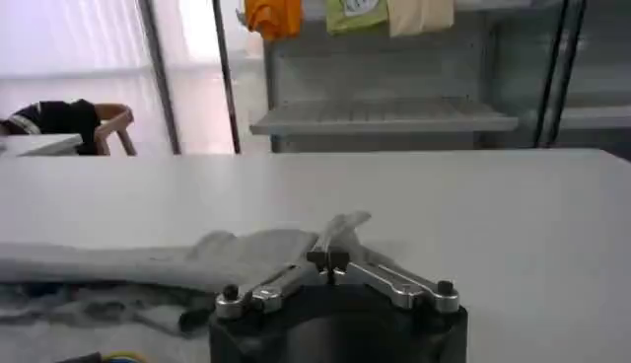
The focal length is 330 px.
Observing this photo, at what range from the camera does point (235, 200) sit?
43.8 centimetres

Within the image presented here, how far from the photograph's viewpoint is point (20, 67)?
1913 mm

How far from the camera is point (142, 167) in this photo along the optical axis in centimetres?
59.3

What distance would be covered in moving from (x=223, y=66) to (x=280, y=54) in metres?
0.49

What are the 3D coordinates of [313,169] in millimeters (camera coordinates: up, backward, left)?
(30, -537, 10)

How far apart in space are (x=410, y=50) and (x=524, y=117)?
0.54 metres

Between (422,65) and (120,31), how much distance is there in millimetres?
1584

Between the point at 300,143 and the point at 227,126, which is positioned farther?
the point at 227,126

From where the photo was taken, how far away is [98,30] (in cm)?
175.9

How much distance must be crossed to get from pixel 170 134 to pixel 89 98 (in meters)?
0.55

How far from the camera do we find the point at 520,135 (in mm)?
1058

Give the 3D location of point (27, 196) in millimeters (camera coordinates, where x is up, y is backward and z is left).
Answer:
(-14, -496, 449)

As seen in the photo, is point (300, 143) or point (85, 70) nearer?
point (300, 143)

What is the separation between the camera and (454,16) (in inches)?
38.42

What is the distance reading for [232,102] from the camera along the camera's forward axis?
1.04m

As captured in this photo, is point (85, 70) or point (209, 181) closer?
point (209, 181)

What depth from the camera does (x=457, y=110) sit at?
1.17 metres

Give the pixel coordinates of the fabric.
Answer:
(340, 229)
